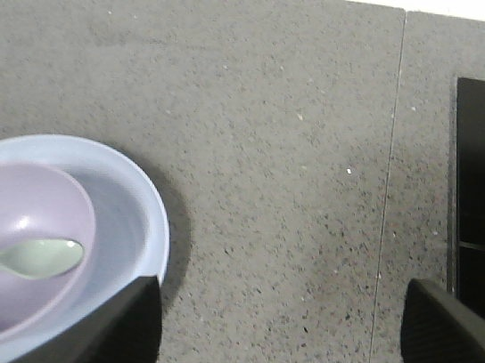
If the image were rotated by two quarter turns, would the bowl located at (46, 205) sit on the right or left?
Right

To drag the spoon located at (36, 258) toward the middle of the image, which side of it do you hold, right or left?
Right

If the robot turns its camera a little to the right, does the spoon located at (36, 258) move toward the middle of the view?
No

